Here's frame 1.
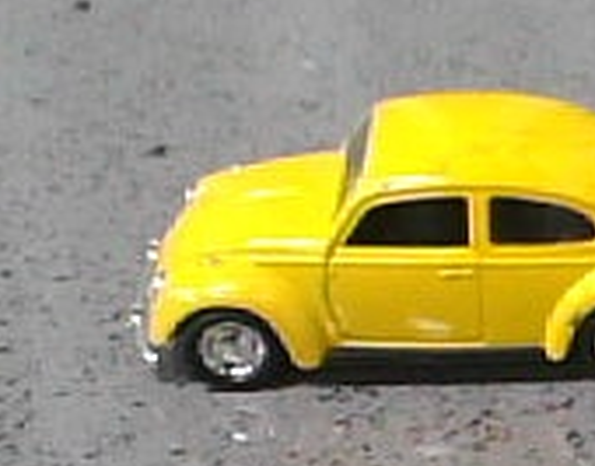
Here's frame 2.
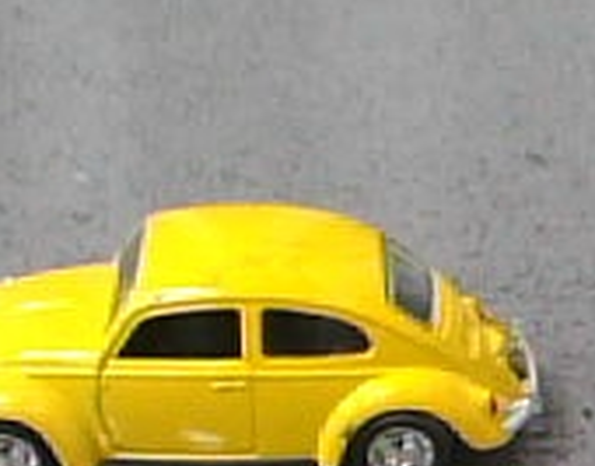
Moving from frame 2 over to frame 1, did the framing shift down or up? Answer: down
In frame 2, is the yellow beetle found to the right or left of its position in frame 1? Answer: left
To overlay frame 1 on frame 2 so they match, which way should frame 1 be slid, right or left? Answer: left
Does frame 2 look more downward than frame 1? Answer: no
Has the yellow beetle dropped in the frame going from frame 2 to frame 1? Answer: no
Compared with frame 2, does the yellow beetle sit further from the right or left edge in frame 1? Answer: left
